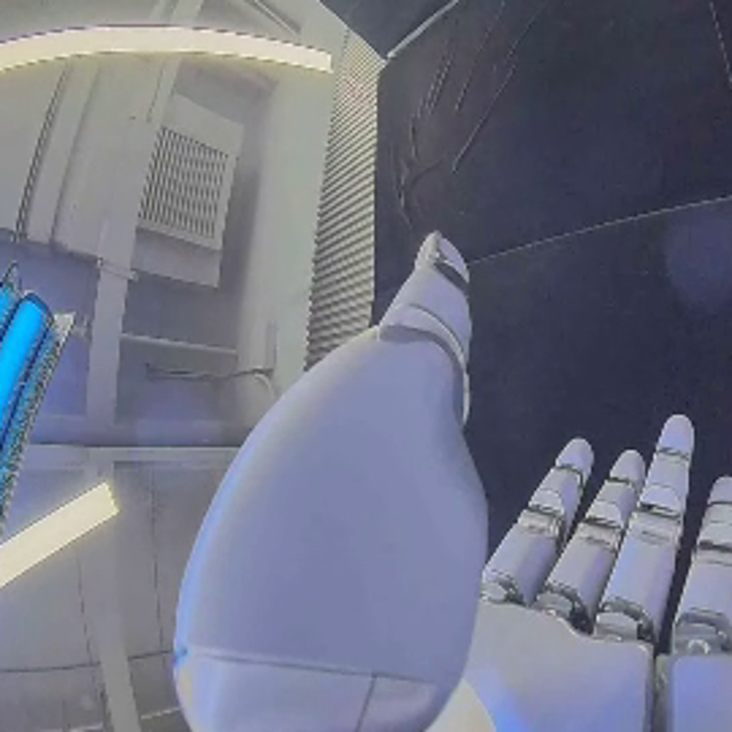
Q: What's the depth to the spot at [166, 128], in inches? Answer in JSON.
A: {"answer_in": 77.6}
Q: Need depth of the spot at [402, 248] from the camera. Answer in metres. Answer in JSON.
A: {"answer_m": 1.157}
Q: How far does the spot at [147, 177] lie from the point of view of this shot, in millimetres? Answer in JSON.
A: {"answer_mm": 1874}
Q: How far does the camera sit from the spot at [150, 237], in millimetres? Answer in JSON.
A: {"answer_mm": 1948}
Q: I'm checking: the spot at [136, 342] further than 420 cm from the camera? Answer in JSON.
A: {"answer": false}
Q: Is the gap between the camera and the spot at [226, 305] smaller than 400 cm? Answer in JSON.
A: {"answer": true}
